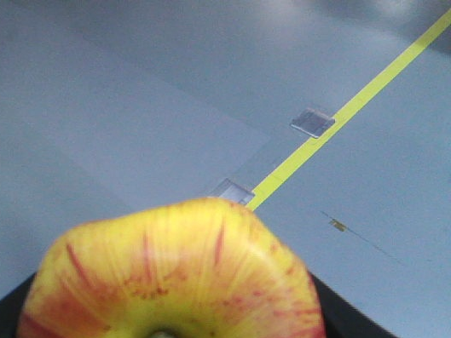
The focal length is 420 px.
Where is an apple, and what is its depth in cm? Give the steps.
Pixel: (175, 315)
Endpoints: (24, 303), (319, 303)
Span in the image = 319 − 24 = 295 px
Physical span ≈ 6.2 cm
Distance from the camera = focal length × physical span / span in the image = 420 × 6.2 / 295 = 8.8 cm
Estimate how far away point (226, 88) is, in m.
1.73
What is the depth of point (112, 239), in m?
0.09
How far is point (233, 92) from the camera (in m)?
1.71
